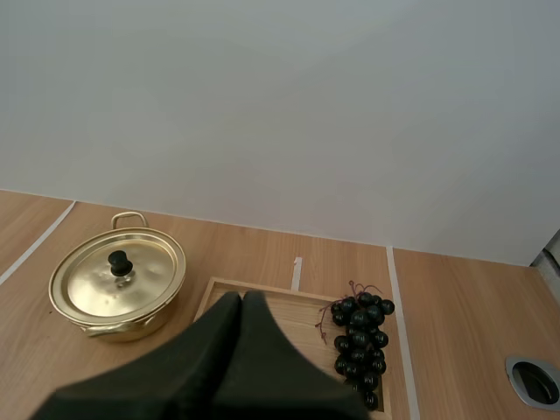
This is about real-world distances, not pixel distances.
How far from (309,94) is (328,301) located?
297 millimetres

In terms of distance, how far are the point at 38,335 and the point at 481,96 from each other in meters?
0.666

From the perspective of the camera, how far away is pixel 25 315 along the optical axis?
0.476m

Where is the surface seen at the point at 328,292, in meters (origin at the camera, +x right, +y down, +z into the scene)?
(0.073, 0.128, 0.543)

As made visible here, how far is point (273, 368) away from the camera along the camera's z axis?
0.063 m

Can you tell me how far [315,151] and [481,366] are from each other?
38.2 centimetres

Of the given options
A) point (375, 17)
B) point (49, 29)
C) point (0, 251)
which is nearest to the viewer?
point (375, 17)

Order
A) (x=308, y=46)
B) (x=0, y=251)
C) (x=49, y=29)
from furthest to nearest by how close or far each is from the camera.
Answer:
(x=0, y=251)
(x=49, y=29)
(x=308, y=46)

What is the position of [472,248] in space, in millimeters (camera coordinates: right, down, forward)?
(340, 64, 608)

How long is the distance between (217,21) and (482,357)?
57.3 centimetres

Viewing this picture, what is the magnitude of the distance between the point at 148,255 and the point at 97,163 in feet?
0.762

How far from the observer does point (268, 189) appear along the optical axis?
1.925 ft

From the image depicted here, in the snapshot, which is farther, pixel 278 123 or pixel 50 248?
pixel 50 248

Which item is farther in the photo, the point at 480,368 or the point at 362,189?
the point at 362,189

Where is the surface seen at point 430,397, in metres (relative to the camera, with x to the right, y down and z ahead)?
(0.187, 0.234, 0.427)

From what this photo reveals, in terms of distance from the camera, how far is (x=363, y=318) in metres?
0.431

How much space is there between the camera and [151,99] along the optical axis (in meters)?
0.503

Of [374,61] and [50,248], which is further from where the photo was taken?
[50,248]

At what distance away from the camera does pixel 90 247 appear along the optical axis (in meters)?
0.486

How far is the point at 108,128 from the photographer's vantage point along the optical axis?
21.59 inches

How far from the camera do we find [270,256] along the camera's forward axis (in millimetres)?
594

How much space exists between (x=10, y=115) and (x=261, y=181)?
16.81 inches

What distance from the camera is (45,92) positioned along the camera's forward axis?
0.519 metres
